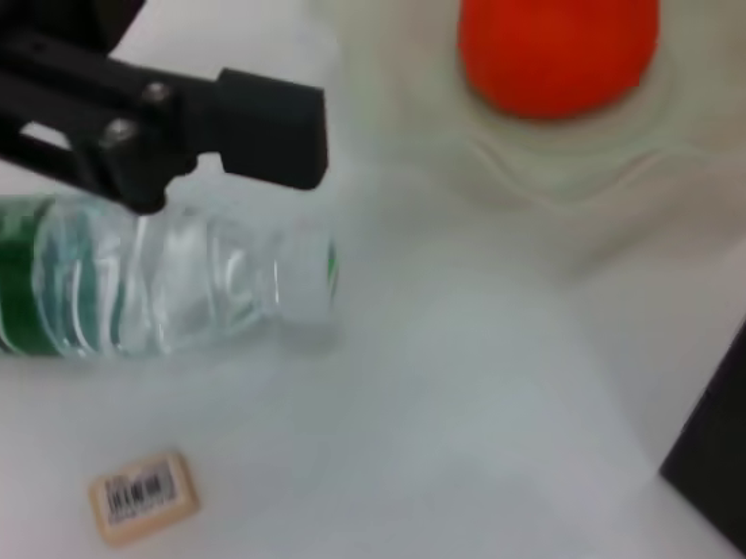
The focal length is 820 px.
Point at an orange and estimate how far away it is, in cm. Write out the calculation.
Pixel: (546, 60)
Endpoints: (462, 59), (650, 59)
Size in the image = 650 - 462 = 188 px
True size ~ 7.8 cm
Depth = focal length * true size / size in the image = 820 * 7.8 / 188 = 34.0 cm
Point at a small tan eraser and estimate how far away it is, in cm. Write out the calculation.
Pixel: (150, 496)
Endpoints: (129, 466), (156, 530)
Size in the image = sqrt((156 - 129)**2 + (530 - 466)**2) = 69 px
True size ~ 2.4 cm
Depth = focal length * true size / size in the image = 820 * 2.4 / 69 = 28.5 cm
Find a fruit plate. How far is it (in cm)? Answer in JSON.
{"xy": [720, 104], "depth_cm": 35.2}
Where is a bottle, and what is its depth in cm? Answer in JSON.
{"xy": [60, 276], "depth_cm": 27.9}
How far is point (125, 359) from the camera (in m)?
0.32
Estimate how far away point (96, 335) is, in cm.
28.9
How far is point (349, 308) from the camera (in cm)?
32.6
